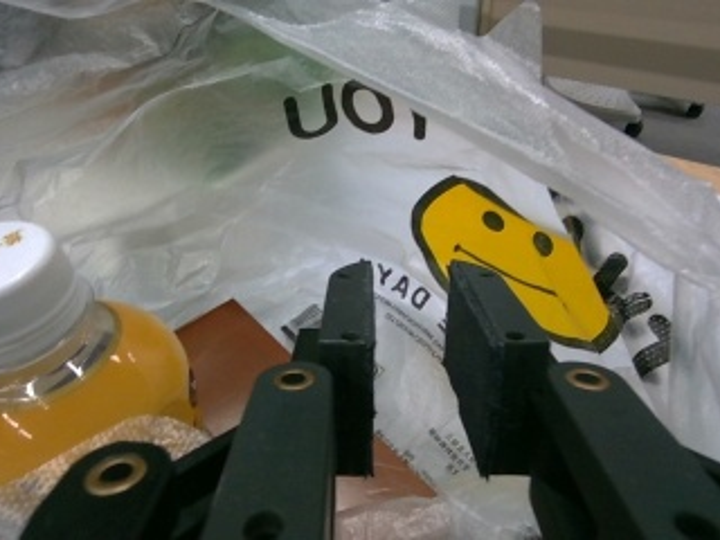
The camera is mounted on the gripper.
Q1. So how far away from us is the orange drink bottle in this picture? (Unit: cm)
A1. 10.0 cm.

